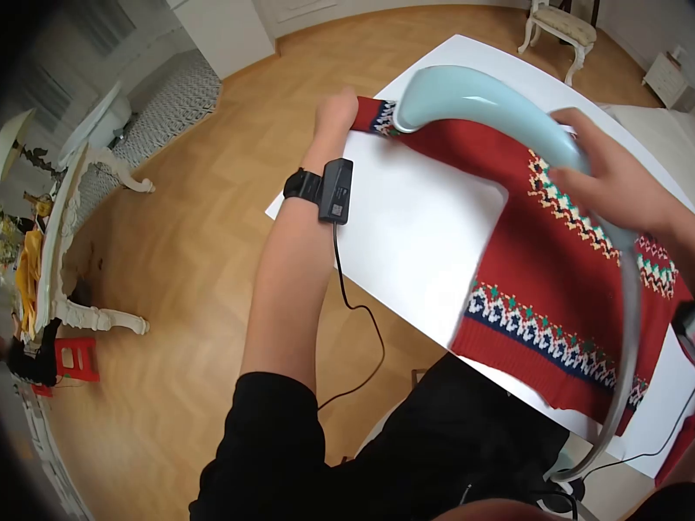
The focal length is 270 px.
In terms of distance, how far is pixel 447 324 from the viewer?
28.5cm

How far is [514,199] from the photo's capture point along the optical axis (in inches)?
11.45

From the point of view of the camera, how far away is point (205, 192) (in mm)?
1493

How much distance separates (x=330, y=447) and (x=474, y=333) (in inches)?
39.58

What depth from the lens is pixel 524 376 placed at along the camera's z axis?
0.24 m

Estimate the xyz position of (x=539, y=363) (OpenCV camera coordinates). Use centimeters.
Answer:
(22.5, 12.3, 23.7)

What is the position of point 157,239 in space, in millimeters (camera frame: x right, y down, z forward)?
(-1446, -160, 1632)

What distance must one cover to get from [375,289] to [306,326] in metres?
0.09

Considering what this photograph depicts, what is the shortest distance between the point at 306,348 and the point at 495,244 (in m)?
0.25

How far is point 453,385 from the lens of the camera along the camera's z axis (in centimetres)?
36.9

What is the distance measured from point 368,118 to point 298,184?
17.1 centimetres

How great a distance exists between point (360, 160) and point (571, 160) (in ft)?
0.92

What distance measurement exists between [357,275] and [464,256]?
133 millimetres

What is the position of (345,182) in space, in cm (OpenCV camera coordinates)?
(-0.3, -8.5, 28.2)

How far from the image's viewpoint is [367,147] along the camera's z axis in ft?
1.22

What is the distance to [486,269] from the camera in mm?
283

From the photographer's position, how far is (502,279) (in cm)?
27.6

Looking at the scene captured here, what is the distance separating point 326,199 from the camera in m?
0.28
